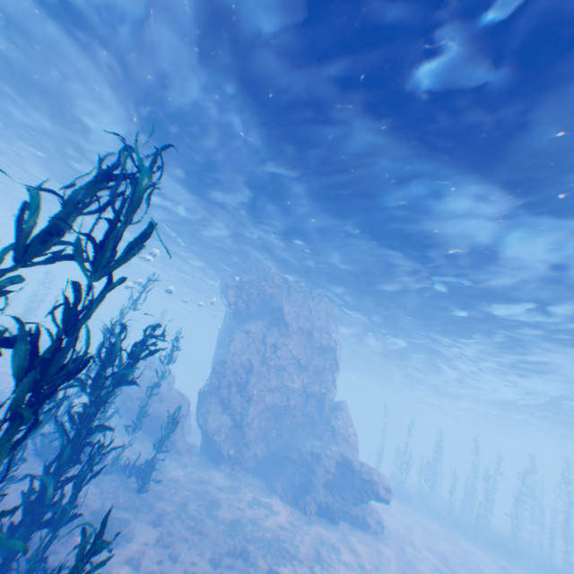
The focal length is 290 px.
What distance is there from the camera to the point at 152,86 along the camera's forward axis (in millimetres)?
10320

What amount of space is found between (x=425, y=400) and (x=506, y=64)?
177ft

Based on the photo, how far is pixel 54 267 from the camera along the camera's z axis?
255ft

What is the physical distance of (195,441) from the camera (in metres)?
18.7

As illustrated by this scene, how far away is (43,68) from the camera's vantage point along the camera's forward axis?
1152 cm

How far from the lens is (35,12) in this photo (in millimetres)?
9352

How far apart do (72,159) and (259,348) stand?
1645cm

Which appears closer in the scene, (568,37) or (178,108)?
(568,37)

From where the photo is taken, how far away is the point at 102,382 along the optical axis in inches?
242

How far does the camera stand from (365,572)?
10.7 metres

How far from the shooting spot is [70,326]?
4.20 meters

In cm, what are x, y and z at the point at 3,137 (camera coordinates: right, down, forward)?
(-1820, -958, 1841)

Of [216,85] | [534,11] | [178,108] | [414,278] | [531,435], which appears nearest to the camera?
[534,11]

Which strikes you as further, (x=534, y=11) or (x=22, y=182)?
(x=22, y=182)

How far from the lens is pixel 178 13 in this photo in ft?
25.5

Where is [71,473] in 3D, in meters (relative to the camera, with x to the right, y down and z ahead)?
(-7.10, 6.16, 9.45)

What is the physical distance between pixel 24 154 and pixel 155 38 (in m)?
17.7

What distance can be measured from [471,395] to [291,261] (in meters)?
30.3

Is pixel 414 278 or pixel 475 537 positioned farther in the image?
pixel 475 537

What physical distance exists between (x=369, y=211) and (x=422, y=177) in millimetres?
2731

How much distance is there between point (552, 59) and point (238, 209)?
12.8 meters

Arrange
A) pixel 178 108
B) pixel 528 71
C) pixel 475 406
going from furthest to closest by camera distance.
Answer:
pixel 475 406 → pixel 178 108 → pixel 528 71

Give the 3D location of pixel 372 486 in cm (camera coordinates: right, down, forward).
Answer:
(427, 995, 1431)
